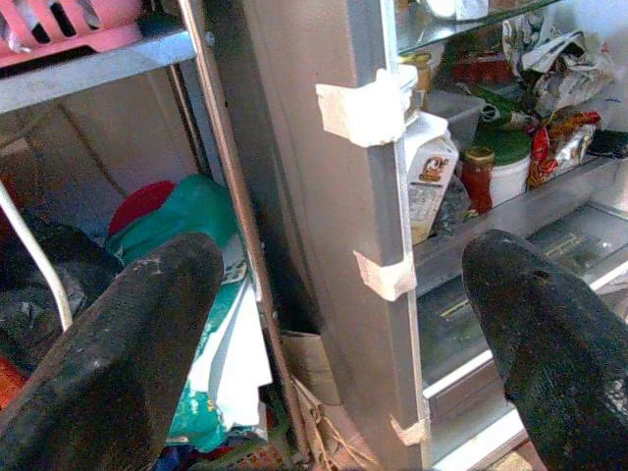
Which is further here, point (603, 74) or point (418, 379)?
point (603, 74)

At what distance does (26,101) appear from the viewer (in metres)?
0.32

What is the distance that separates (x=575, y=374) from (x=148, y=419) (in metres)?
0.07

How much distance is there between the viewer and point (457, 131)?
552 millimetres

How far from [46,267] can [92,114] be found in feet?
1.48

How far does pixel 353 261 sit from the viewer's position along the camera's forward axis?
1.229 feet

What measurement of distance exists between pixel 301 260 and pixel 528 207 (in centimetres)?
35.8

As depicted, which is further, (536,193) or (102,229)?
(102,229)

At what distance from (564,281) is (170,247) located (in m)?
0.08

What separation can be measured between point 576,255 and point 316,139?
0.52 meters

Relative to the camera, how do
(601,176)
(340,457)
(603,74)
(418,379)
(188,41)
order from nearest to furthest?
(188,41) < (418,379) < (603,74) < (601,176) < (340,457)

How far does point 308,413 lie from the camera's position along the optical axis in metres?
0.68

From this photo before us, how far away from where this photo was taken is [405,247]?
0.32 meters

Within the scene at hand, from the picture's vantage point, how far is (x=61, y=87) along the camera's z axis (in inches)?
12.59

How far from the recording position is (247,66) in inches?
15.92

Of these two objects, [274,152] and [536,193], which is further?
[536,193]

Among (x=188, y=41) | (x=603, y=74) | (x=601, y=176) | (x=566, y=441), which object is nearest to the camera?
(x=566, y=441)

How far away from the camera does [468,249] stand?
10.2 cm

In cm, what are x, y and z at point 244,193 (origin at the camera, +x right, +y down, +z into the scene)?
(-7.9, -4.4, 44.4)

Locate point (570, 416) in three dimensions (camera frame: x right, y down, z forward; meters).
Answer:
(0.040, 0.029, 0.062)

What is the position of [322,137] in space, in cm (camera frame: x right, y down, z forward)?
(0.5, -7.5, 31.5)

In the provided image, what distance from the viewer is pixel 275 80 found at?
13.98 inches

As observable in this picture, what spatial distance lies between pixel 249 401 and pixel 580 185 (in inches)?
24.11
